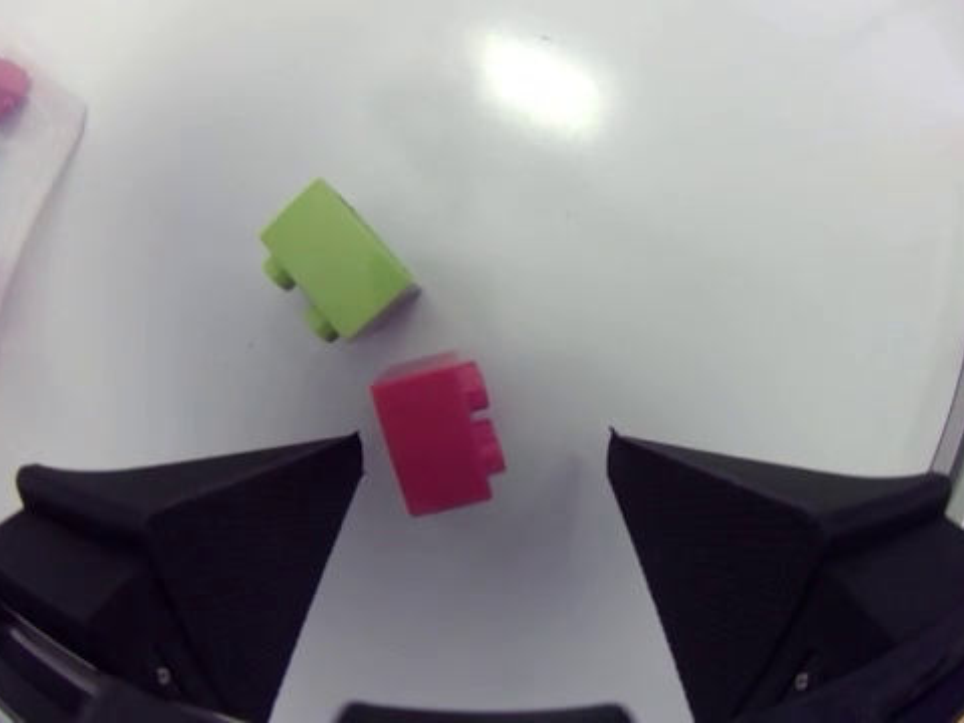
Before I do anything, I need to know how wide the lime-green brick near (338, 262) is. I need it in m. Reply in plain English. I'd estimate 0.020 m.
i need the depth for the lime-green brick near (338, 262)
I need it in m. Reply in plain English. Roughly 0.091 m from the viewpoint.
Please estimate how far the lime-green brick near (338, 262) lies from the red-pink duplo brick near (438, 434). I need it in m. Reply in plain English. My estimate is 0.042 m.
